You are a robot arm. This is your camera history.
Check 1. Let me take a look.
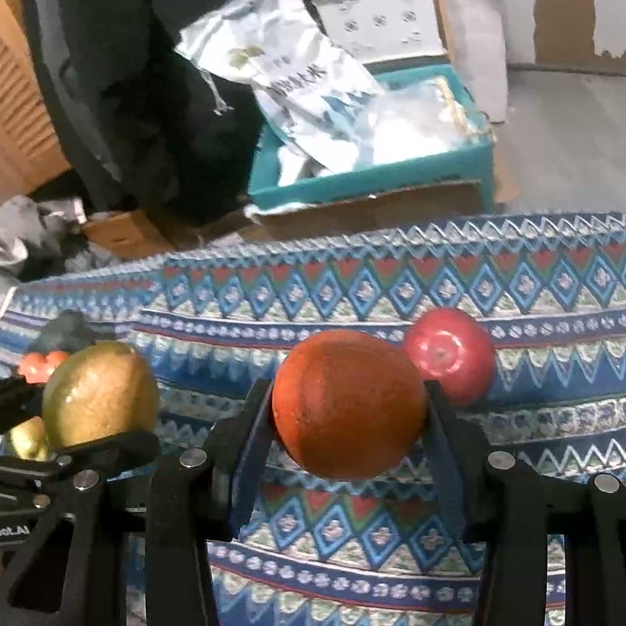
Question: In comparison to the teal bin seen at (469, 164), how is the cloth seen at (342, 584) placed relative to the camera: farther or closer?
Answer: closer

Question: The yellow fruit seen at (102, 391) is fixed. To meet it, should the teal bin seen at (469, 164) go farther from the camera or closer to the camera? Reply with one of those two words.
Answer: closer

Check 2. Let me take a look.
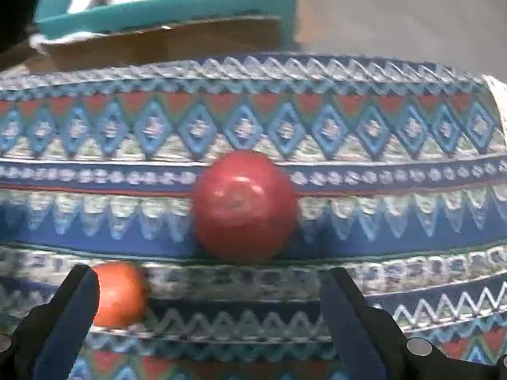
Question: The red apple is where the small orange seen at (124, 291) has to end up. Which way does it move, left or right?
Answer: right

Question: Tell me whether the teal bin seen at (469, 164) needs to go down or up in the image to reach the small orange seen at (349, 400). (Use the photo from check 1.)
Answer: down

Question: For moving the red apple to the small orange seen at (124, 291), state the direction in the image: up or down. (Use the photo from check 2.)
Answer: down

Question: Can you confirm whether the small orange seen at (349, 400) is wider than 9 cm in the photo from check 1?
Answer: no

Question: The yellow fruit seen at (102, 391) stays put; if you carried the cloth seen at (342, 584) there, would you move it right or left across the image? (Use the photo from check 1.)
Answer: left

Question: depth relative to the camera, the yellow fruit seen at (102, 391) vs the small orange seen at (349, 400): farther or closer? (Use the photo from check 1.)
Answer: farther

